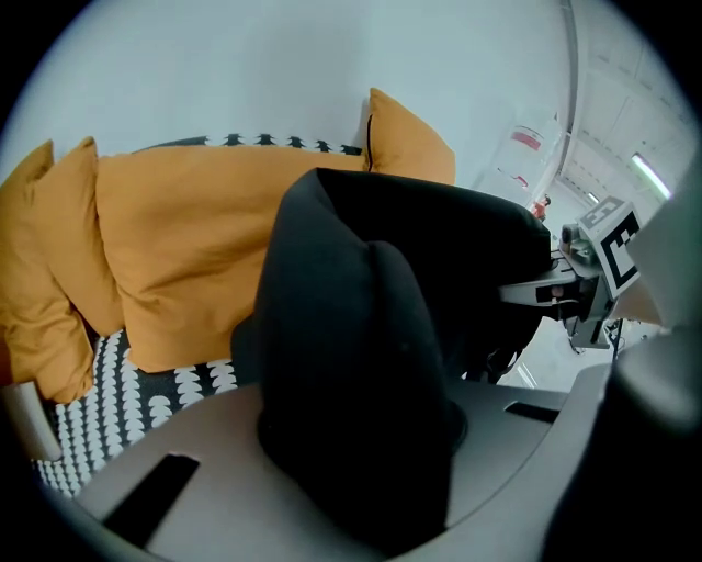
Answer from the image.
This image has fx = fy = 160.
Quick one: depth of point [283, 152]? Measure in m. Roughly 0.222 metres from the viewpoint.
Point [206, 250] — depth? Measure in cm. I'd estimate 18.1 centimetres.
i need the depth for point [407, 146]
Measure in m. Estimated at 0.303 metres.
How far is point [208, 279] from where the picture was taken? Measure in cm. I'd say 19.4 centimetres.
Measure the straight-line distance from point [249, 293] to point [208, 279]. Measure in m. Looks like 0.063 metres.
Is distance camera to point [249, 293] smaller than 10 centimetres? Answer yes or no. No.
